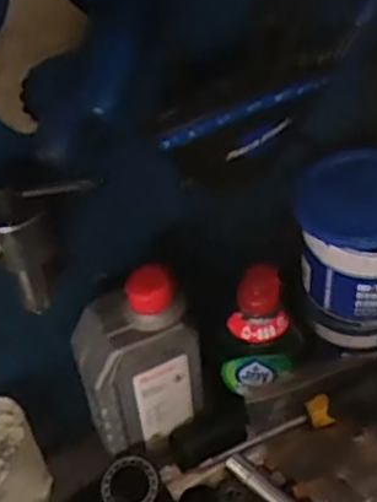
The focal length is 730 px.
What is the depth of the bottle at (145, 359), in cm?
53.1
